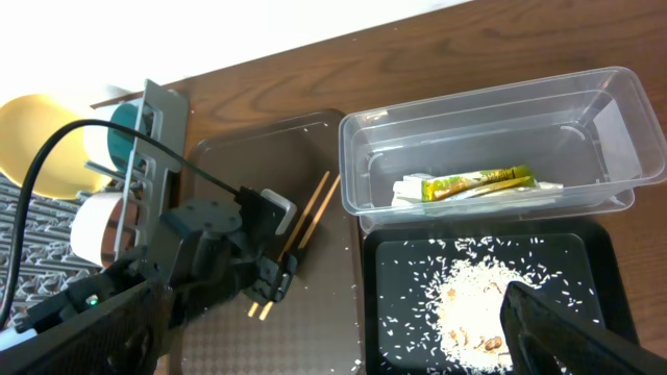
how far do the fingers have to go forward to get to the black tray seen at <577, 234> 26 cm
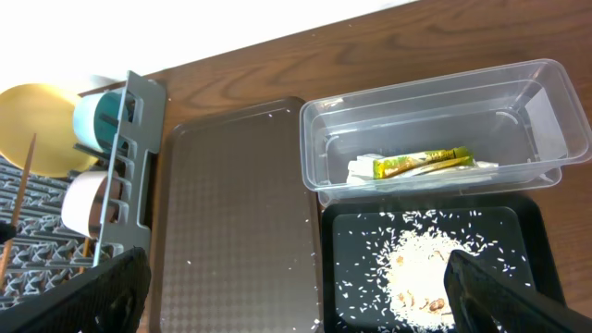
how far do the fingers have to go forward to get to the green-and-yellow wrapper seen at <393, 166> 32 cm
